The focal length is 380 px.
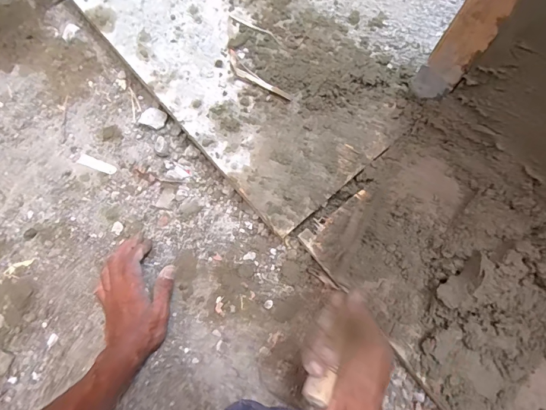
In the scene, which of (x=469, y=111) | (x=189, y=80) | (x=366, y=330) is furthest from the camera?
(x=189, y=80)

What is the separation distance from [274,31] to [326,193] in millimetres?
294

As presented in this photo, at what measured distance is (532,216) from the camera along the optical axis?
50.6 centimetres

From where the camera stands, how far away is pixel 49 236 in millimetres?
602

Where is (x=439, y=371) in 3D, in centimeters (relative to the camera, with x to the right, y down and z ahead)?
(22.1, 22.0, 49.9)

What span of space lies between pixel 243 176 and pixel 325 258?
17.2 cm

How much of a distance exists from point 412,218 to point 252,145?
263mm

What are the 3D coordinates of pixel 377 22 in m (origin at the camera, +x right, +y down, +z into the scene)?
(0.189, -0.332, 0.684)

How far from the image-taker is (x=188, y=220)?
605 millimetres

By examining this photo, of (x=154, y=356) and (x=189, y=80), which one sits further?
(x=189, y=80)

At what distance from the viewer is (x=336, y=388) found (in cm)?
38.8

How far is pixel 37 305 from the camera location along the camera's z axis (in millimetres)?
574

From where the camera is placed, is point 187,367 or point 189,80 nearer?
point 187,367

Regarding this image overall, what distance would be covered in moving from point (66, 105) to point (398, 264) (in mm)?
610

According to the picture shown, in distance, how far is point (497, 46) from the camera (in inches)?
16.52

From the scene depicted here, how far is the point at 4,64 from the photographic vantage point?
682 millimetres

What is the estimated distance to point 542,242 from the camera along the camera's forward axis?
47.8cm

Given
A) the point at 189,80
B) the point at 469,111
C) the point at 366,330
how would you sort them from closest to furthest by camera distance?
the point at 366,330, the point at 469,111, the point at 189,80

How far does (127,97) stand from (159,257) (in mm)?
290

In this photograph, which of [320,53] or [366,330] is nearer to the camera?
[366,330]

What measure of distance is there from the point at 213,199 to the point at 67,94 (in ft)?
1.076

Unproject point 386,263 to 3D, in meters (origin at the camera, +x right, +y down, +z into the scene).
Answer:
(0.161, 0.083, 0.534)

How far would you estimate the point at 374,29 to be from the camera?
2.235 feet
